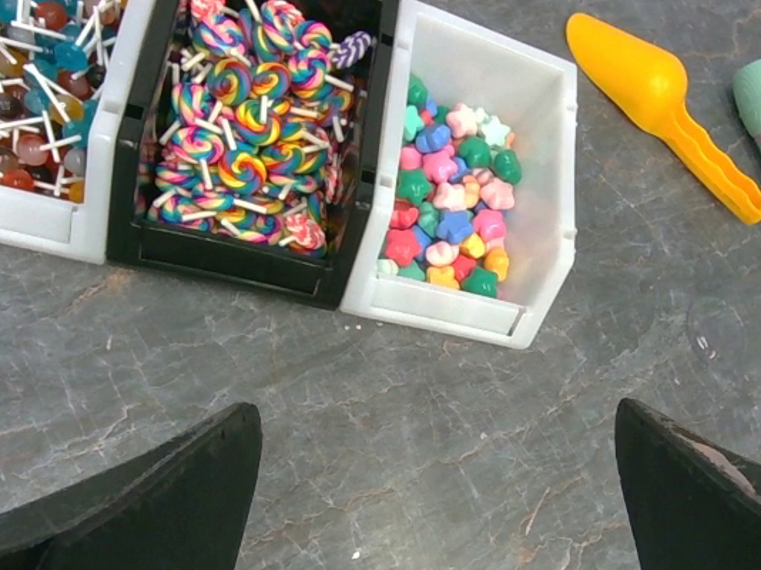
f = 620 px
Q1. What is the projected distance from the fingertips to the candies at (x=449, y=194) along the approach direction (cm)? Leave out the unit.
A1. 23.7

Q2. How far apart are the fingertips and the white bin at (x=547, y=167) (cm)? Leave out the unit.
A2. 27.5

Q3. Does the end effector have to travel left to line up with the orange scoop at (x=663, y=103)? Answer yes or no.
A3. no

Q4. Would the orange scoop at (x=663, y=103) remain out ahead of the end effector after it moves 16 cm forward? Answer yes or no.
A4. yes

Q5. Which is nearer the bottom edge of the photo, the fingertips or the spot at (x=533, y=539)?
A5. the spot at (x=533, y=539)

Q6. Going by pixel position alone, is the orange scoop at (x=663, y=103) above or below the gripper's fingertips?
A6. above

